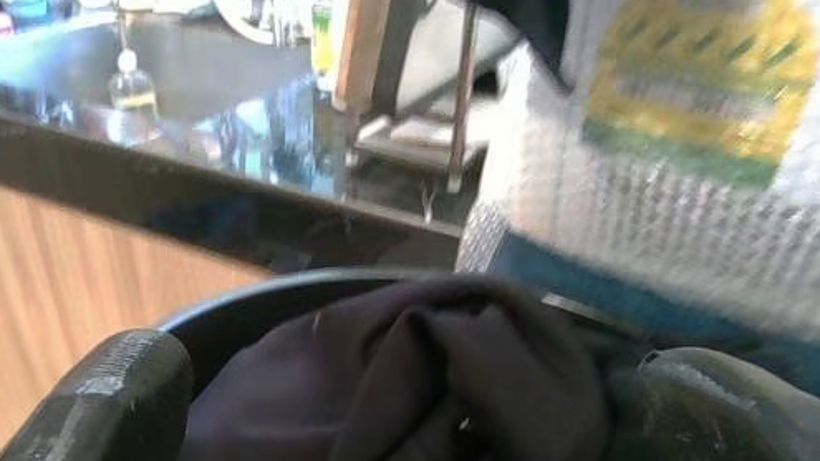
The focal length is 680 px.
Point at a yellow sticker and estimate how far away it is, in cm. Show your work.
Position in the image: (709, 53)
Endpoints: (605, 39), (807, 93)
Size in pixels = sqrt((807 - 605)^2 + (93 - 39)^2) = 209 px
Physical size: about 8.3 cm
Distance = focal length * physical size / size in pixels = 680 * 8.3 / 209 = 27.0 cm
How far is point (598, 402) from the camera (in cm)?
25.0
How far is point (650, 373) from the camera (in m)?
0.10
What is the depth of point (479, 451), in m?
0.25
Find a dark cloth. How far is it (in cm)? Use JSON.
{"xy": [419, 423], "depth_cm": 25.2}
